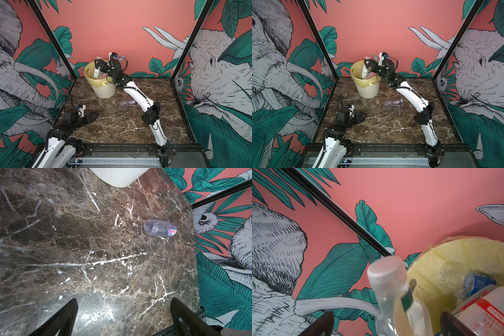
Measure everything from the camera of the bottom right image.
Q: Fingertips to the blue-label bottle @ <477, 284>: how far? Give it in cm. Return JSON.
A: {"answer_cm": 27.6}
Q: How far are the pincers' tips from the red-capped white bottle @ <499, 306>? Give it in cm. Return JSON.
A: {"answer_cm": 19.4}
